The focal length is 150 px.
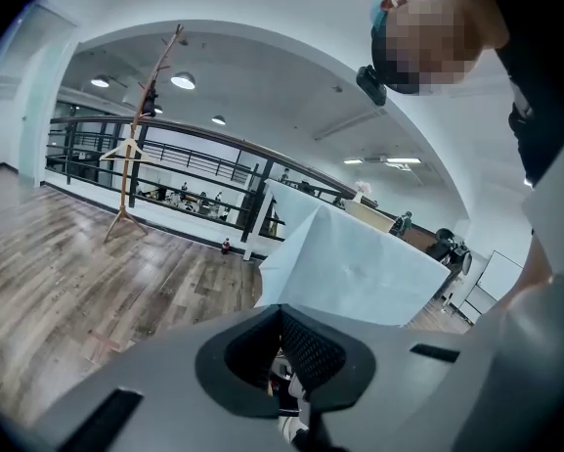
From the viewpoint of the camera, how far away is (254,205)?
132.3 centimetres

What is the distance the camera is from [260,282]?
3.639 feet

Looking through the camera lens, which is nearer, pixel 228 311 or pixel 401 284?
pixel 401 284

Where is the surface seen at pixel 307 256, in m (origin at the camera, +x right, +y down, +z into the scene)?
(0.049, 0.059, 0.277)

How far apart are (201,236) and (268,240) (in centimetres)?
69.9

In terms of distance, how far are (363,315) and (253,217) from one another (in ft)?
3.776

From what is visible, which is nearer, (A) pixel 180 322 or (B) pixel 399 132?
(A) pixel 180 322

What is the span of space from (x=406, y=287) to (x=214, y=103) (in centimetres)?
724.1

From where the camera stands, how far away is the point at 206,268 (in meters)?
1.010

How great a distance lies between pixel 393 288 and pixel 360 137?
5.610m

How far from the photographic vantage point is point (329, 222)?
269 millimetres

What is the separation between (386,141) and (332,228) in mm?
5417

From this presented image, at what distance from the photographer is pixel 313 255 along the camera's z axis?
0.926ft

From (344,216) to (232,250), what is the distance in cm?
125.6

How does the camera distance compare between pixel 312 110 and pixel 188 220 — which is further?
pixel 312 110

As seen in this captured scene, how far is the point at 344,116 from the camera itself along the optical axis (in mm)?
3813

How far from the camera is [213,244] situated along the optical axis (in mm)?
1296

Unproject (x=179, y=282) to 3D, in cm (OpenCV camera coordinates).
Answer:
(-65.3, 35.5, 78.4)

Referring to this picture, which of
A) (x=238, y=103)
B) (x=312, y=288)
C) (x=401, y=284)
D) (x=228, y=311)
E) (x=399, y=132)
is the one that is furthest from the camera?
(x=238, y=103)

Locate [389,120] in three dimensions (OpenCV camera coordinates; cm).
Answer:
(275.8, -272.0, 286.9)

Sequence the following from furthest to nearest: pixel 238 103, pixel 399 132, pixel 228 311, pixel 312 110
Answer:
1. pixel 238 103
2. pixel 312 110
3. pixel 399 132
4. pixel 228 311

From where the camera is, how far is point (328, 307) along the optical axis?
353 millimetres

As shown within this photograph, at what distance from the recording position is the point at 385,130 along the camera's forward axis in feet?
10.849
